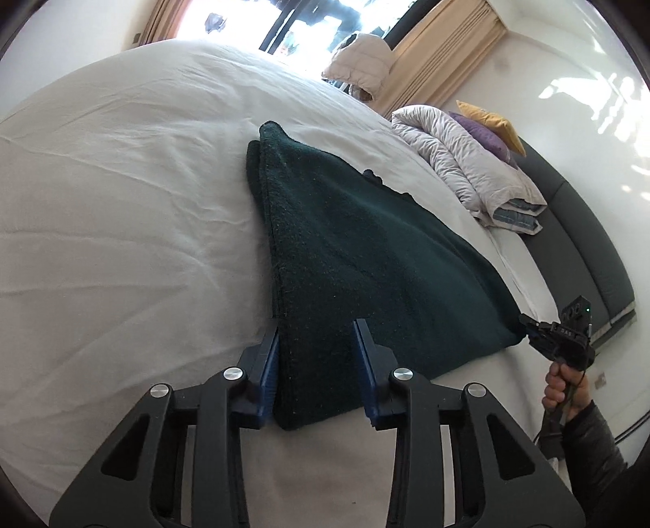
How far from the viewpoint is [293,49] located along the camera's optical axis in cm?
242.0

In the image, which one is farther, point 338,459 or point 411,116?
point 411,116

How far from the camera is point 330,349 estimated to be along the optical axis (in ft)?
0.41

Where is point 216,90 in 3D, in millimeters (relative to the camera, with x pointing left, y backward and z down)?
(148, -284, -249)

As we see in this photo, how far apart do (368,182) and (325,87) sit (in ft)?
3.14

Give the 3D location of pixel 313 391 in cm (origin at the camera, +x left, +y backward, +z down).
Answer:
(0.2, -10.7, 6.2)

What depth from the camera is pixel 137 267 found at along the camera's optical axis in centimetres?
9.8

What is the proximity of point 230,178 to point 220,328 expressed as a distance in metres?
0.12

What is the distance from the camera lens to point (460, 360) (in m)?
0.20

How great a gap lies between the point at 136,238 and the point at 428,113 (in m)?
1.47

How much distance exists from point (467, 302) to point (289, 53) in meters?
3.59

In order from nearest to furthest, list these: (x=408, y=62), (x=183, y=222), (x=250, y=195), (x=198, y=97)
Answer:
(x=183, y=222)
(x=250, y=195)
(x=198, y=97)
(x=408, y=62)

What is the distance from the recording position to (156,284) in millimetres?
100

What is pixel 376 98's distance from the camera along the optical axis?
1879 mm

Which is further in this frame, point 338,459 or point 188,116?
point 188,116

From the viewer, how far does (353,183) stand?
27.2 centimetres

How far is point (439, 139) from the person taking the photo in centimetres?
110.8

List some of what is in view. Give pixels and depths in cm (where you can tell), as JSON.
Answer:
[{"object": "dark headboard", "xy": [589, 244]}, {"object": "white bed", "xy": [122, 228], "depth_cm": 10.2}, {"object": "dark green fleece garment", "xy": [358, 252], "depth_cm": 18.6}]
